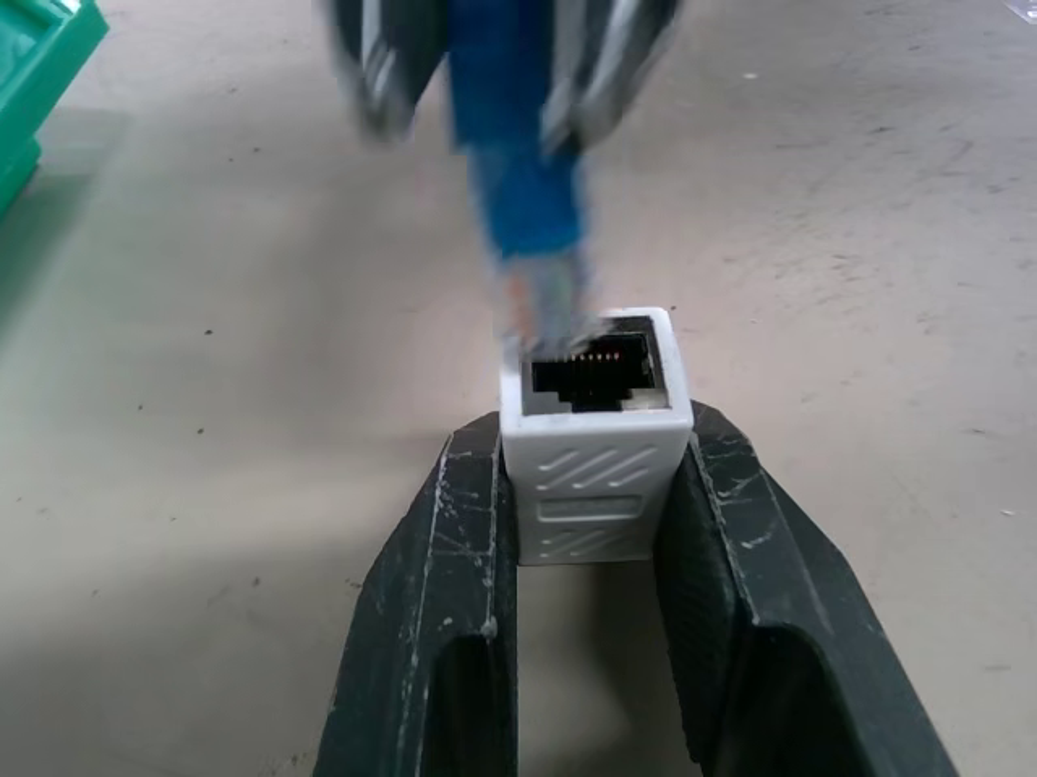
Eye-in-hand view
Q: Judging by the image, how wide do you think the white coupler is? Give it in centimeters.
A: 2
